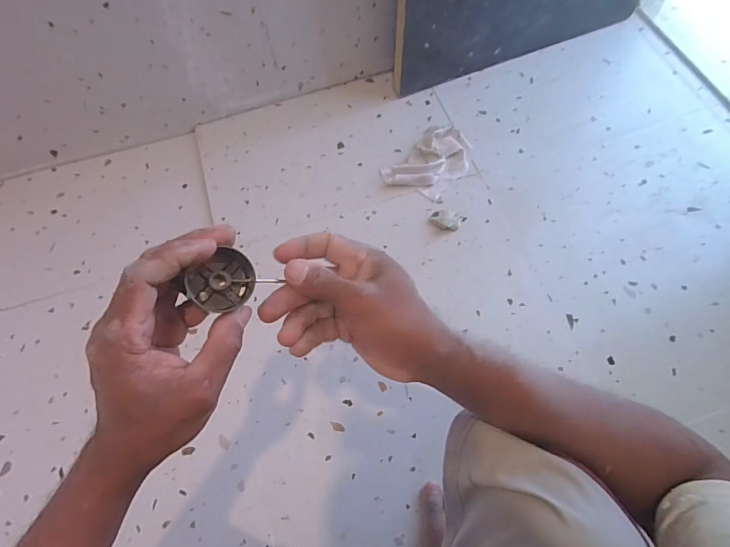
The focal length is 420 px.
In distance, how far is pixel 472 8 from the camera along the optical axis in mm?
885

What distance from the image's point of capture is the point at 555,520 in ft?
0.878

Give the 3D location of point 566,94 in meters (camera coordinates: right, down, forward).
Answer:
(0.490, -0.435, 1.016)

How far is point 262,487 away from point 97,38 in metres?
0.880

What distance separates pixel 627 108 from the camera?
98.4 cm

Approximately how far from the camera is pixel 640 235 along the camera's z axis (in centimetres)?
84.5

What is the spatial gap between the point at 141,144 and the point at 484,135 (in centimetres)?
82.5

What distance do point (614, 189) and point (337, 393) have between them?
2.350 feet

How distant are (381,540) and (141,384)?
56.7 cm

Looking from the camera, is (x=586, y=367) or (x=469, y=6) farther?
(x=469, y=6)

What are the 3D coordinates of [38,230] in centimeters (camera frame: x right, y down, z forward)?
(-72.0, -9.4, 91.9)

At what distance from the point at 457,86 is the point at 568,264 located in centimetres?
52.7

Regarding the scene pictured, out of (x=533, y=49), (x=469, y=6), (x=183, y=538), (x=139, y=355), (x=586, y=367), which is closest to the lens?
(x=139, y=355)

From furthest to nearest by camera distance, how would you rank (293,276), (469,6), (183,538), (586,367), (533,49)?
(533,49), (469,6), (586,367), (183,538), (293,276)

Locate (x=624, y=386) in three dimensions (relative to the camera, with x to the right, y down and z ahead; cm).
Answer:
(45.7, 20.0, 73.5)

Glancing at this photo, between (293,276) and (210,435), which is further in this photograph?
(210,435)

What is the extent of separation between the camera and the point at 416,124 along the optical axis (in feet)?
3.269

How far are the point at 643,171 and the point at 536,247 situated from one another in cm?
30.6

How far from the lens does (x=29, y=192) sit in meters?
0.959

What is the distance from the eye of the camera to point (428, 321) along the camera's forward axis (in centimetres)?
28.0

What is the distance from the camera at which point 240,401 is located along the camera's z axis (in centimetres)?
74.1

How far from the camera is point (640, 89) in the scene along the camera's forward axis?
1.009 metres
